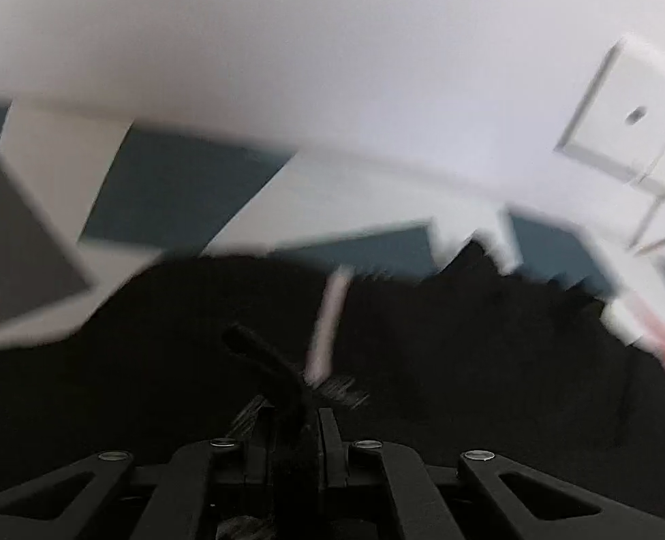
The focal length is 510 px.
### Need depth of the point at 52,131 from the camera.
28.7 centimetres

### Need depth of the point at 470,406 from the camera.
22.5 centimetres

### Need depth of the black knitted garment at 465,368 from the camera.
24.0 centimetres

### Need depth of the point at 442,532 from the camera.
6.7 centimetres

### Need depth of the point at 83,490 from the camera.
7.3 centimetres

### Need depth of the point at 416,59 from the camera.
30.2 centimetres

